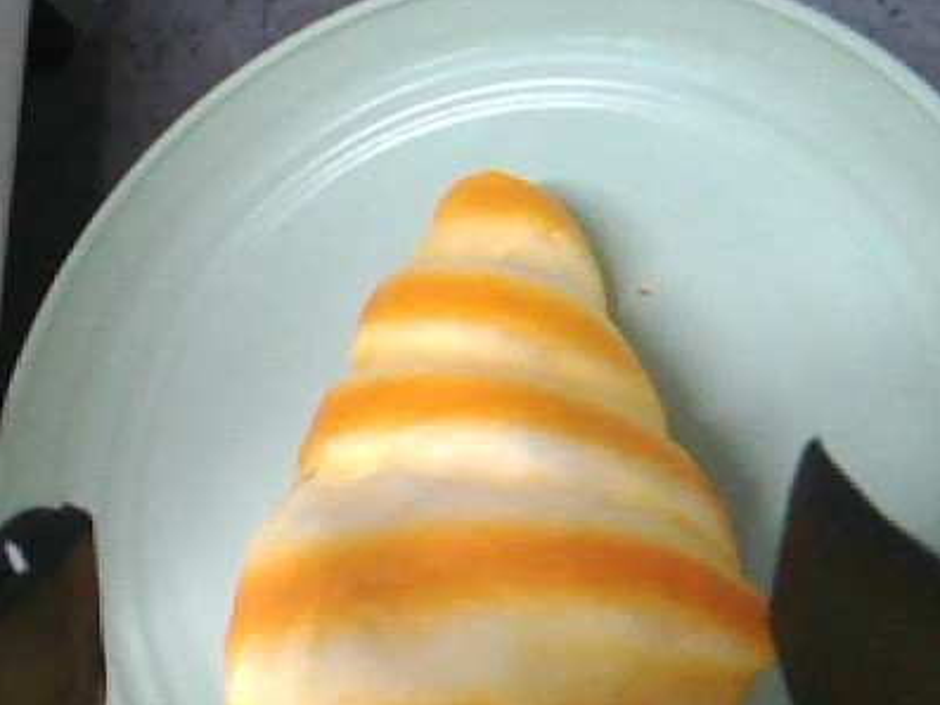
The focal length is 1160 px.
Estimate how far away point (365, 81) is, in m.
0.253
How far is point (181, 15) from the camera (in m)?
0.309
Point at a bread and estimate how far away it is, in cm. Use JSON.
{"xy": [498, 554], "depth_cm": 15.5}
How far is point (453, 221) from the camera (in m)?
0.216
